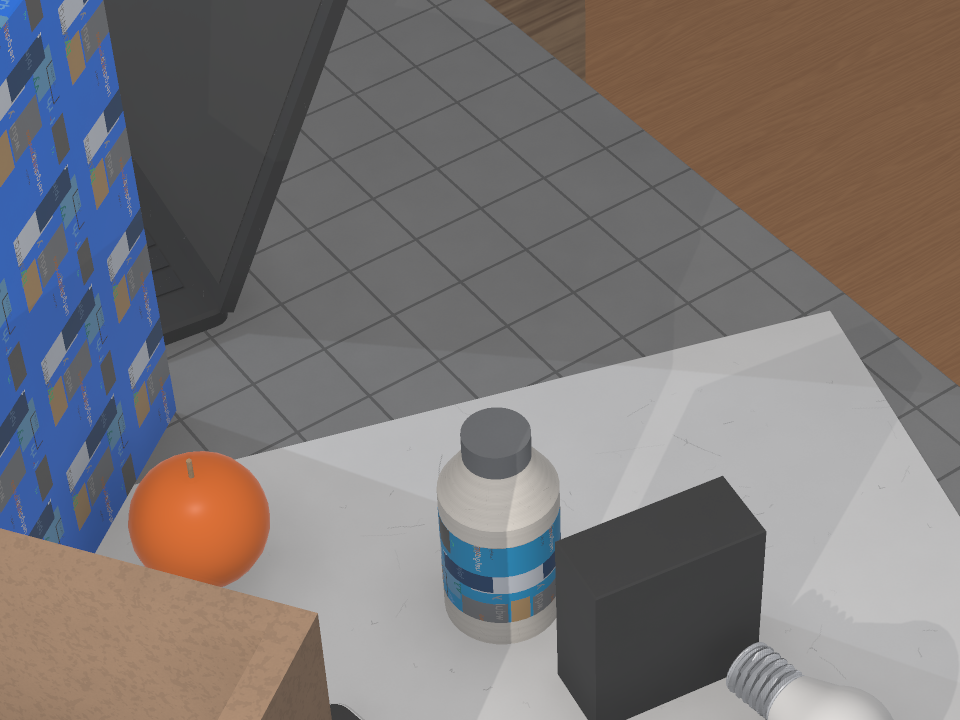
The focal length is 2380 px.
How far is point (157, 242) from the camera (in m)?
1.250
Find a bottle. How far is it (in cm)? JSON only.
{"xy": [499, 530], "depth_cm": 101.0}
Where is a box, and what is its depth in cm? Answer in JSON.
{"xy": [658, 600], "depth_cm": 98.4}
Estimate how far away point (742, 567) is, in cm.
99.6
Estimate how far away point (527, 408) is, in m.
1.168
